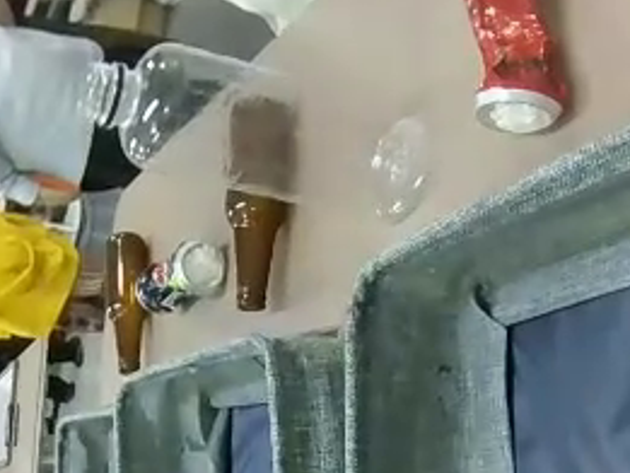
Q: closer one? pixel (x=257, y=365) / pixel (x=469, y=370)
A: Pixel (x=469, y=370)
Q: Depth-wise, pixel (x=146, y=191) or pixel (x=281, y=353): which comes first?
A: Pixel (x=281, y=353)
Q: I want to know how far pixel (x=580, y=240) is from the camera. Say it as you would aloud.
A: Forty-two centimetres
Q: Pixel (x=208, y=232) further away than pixel (x=527, y=450)? True or false?
A: True
Q: How far from pixel (x=469, y=370) is pixel (x=257, y=365)? Say it as you would aloud.
A: Twenty centimetres
